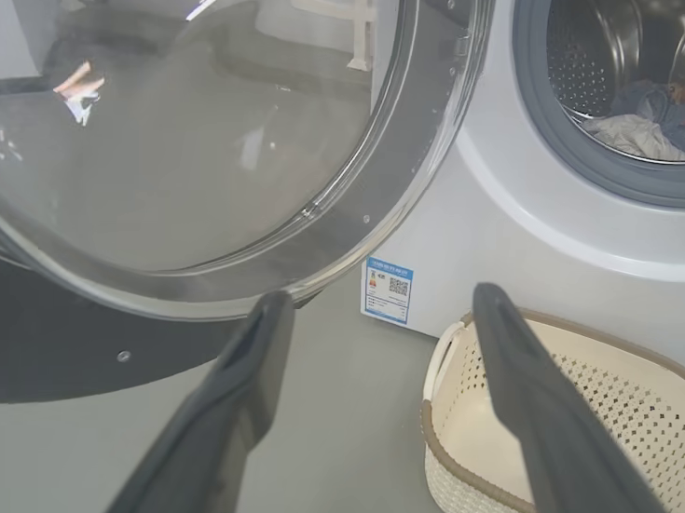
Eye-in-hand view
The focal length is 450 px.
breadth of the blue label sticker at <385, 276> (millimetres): 65
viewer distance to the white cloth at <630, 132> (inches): 22
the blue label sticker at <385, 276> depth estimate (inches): 24
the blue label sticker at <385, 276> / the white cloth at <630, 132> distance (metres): 0.36
